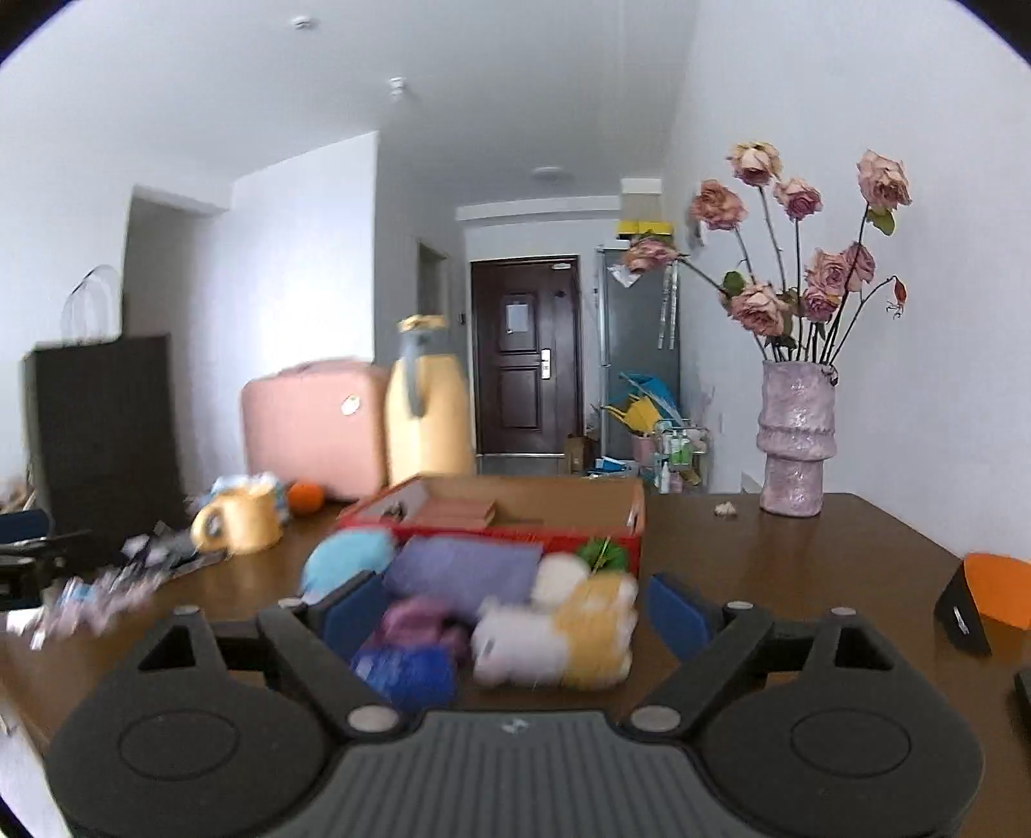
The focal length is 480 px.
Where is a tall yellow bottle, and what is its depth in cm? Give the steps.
Pixel: (427, 394)
Edges: (418, 315), (432, 473)
Size in pixels = √((432 - 418)² + (473 - 315)²) = 159 px
Actual size ≈ 24.5 cm
Distance = focal length · actual size / size in pixels = 480 · 24.5 / 159 = 74.0 cm
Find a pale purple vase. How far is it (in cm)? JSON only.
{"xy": [796, 420], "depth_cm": 62.9}
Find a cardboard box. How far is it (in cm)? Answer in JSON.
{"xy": [560, 513], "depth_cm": 68.1}
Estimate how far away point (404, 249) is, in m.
3.360
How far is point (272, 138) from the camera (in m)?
2.442
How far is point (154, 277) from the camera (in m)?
3.164
